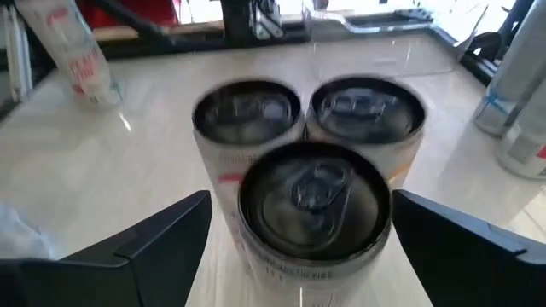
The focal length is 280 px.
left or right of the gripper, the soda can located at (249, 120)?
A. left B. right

A. left

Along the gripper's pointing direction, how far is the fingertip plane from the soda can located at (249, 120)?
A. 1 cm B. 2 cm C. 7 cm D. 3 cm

D. 3 cm

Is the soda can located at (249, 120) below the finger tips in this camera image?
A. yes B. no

B. no

